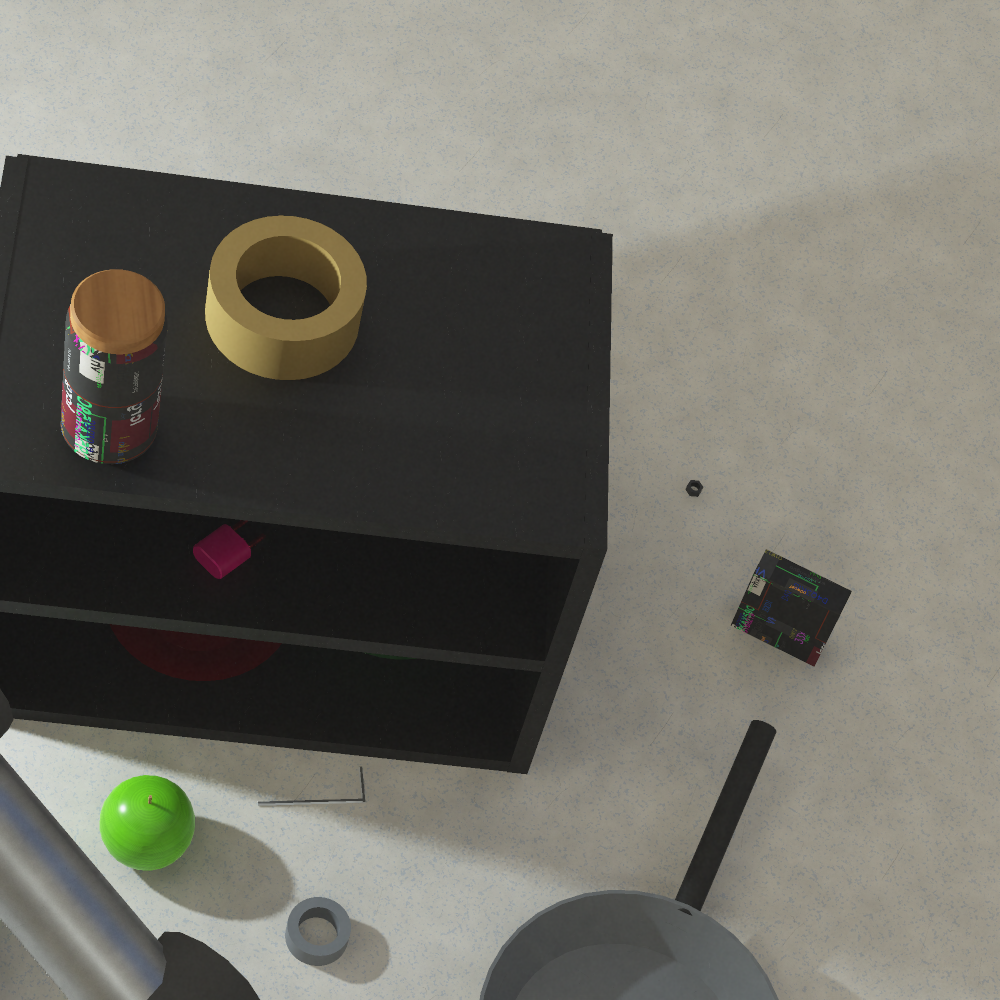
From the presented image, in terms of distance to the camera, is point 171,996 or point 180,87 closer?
point 171,996

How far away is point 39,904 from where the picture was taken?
5.907ft

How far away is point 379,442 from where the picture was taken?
2.022m

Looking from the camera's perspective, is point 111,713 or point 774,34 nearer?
point 111,713

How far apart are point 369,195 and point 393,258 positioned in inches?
19.14

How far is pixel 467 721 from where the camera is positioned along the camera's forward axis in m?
2.285

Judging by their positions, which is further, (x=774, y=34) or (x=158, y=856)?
(x=774, y=34)

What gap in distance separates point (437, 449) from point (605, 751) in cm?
39.4

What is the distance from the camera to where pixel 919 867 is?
7.534 ft

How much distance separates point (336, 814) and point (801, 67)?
955mm

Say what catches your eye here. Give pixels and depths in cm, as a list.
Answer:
- plug [224,549]: 212.2 cm

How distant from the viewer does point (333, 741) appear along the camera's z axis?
225.5 centimetres

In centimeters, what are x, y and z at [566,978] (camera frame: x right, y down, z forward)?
(5.2, 37.2, 218.8)

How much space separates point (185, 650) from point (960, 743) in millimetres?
653

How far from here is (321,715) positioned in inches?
89.24

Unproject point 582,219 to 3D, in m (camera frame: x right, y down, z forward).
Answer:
(0.077, -0.260, 2.615)

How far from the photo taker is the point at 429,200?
2598 mm

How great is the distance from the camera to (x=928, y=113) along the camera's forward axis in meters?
2.758
